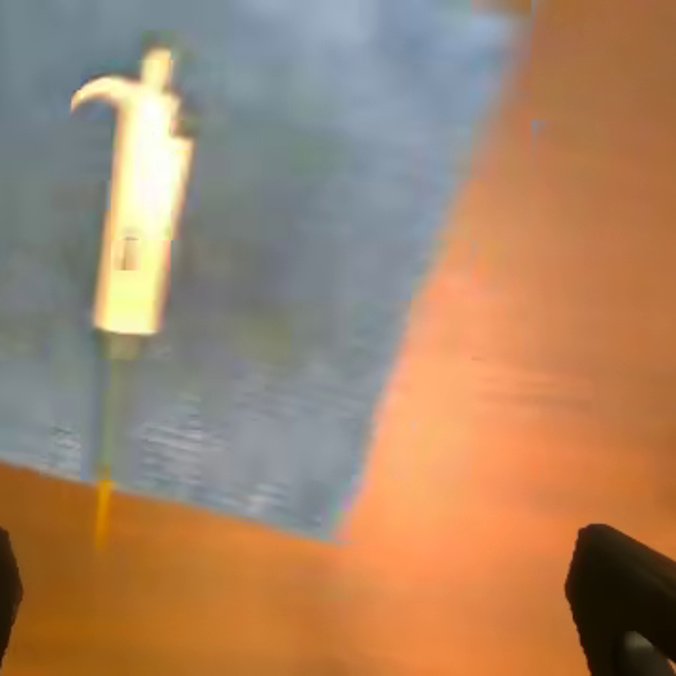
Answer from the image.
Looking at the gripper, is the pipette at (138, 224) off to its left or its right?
Left.
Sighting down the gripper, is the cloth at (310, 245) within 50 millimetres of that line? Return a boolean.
True
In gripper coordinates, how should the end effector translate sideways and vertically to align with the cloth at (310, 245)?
Right by 1 millimetre, down by 24 millimetres.
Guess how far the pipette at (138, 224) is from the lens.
Approx. 296 millimetres.
